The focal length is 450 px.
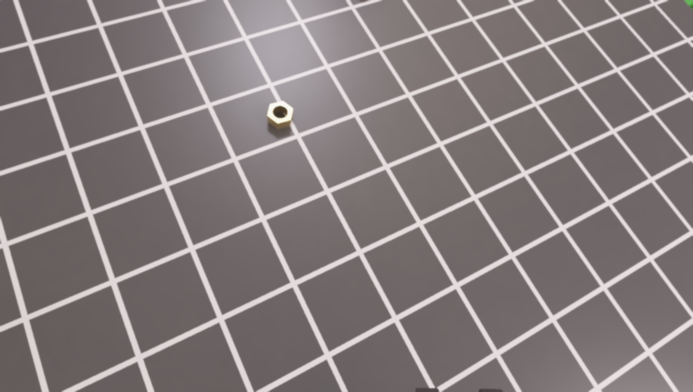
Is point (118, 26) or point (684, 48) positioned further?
point (684, 48)

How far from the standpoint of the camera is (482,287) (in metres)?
0.23

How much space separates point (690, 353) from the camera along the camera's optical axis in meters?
0.24

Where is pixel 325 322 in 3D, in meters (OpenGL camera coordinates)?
(-0.010, -0.061, -0.216)

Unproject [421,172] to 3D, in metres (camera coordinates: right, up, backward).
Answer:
(0.043, 0.013, -0.256)

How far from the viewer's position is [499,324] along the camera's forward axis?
22.8 cm

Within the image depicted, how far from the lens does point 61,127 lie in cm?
23.5

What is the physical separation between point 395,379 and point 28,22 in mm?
281

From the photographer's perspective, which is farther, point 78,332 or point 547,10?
point 547,10

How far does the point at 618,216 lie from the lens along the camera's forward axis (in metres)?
0.26

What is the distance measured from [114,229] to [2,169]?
0.213 feet

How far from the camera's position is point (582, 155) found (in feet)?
0.91

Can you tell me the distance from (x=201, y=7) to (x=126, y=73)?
2.54 inches

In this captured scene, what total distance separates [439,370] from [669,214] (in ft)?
0.57

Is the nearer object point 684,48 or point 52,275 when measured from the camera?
point 52,275

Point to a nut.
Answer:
(278,109)

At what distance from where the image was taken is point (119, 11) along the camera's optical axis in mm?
269

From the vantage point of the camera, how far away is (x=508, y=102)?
28.5 cm
